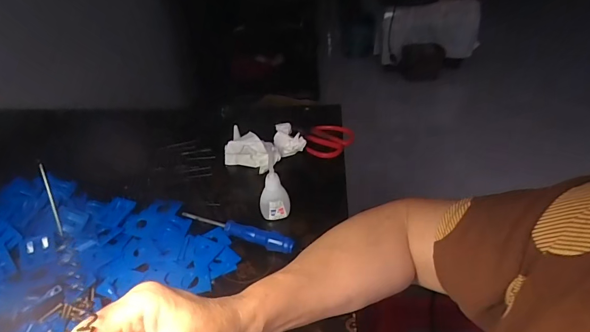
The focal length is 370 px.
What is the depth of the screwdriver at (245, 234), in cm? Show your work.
Opposite edges: (181, 215), (295, 244)
Actual span across the line of sight ≈ 13.6 cm
Apparent span = √((295 − 181)² + (244 − 215)²) = 118 px
Distance from the camera = focal length × actual span / apparent span = 370 × 13.6 / 118 = 42.6 cm
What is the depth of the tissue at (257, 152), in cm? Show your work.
Opposite edges: (224, 149), (306, 145)
Actual span across the line of sight ≈ 11.7 cm
Apparent span = √((306 − 224)² + (149 − 145)²) = 82 px
Distance from the camera = focal length × actual span / apparent span = 370 × 11.7 / 82 = 52.8 cm
